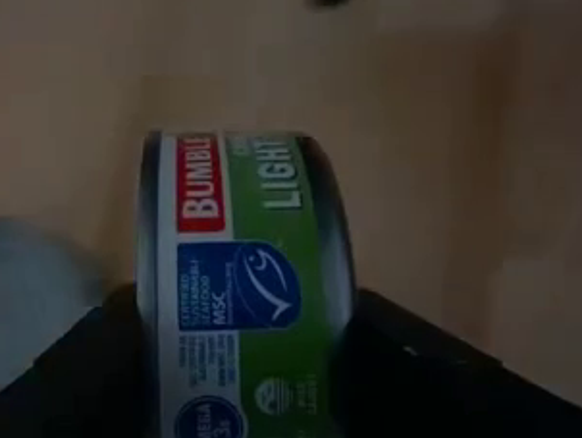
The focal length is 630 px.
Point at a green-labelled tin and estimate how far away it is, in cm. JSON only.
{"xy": [247, 332], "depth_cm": 8.6}
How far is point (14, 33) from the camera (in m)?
0.290
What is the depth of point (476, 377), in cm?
7.3
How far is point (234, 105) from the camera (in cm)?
24.3
